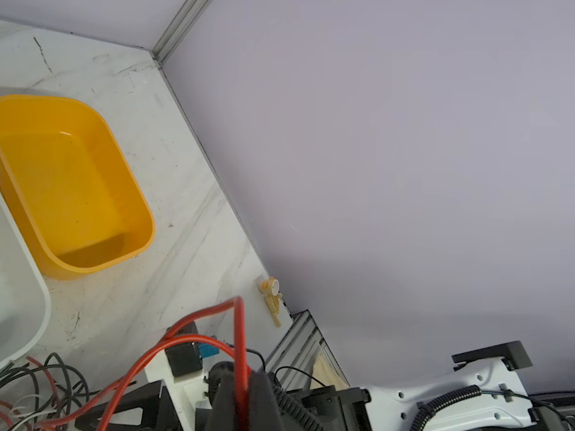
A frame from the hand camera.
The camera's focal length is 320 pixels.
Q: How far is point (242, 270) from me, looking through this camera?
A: Looks like 68.5 cm.
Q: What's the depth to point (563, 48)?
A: Around 52.1 cm.
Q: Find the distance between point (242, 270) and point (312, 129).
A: They're about 32.0 cm apart.
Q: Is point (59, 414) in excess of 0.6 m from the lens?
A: No.
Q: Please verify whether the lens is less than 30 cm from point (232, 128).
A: No.
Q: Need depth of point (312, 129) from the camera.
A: Roughly 70.2 cm.
